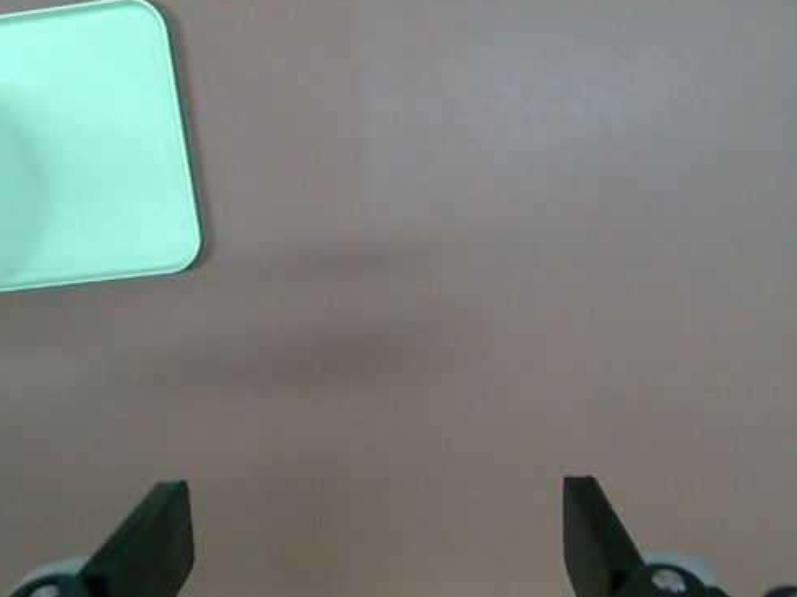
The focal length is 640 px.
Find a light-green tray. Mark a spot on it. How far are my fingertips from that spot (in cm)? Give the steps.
Where the fingertips would meet: at (378, 488), depth ≈ 16.4 cm
Light-green tray: at (40, 148), depth ≈ 62.4 cm
Forward = object depth - fingertip depth = 62.4 - 16.4 = 46.0 cm
Right of the fingertips ≈ -36.6 cm
Down from the fingertips ≈ -16.9 cm
Straight-line distance = √(forward² + right² + down²) = √(46.0² + (-36.6)² + (-16.9)²) = 61.2 cm
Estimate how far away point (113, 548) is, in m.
0.118
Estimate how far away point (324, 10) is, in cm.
59.0
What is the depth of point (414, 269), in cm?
62.3
